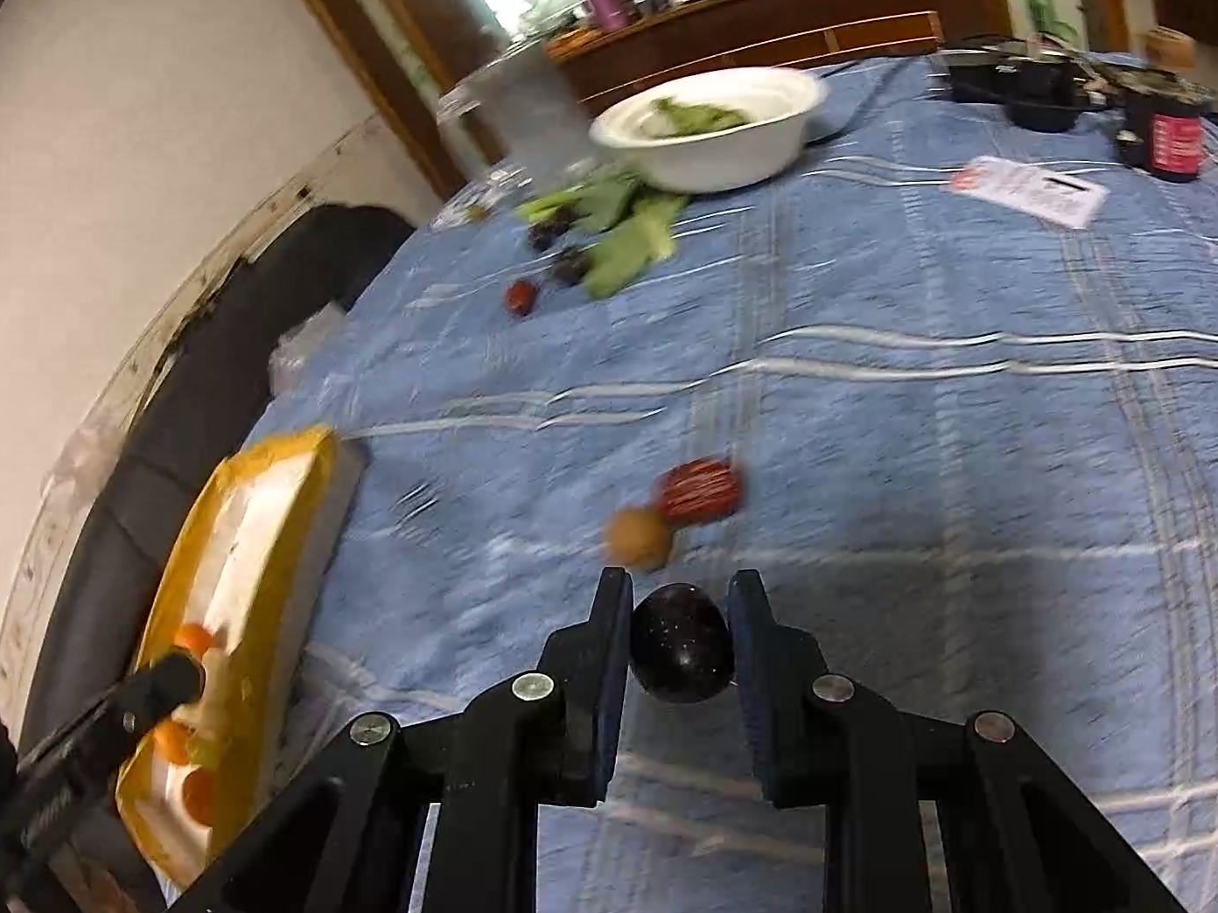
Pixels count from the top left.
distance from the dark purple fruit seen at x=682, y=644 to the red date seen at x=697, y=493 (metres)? 0.064 metres
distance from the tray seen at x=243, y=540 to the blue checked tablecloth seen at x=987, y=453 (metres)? 0.465 metres
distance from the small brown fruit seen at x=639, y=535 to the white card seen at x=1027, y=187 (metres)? 0.260 metres
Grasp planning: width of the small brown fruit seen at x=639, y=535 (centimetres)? About 2.2 centimetres across.
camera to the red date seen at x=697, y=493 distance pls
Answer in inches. Around 6.5 inches.
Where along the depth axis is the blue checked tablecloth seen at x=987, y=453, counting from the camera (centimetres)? I'd estimate 14.6 centimetres.
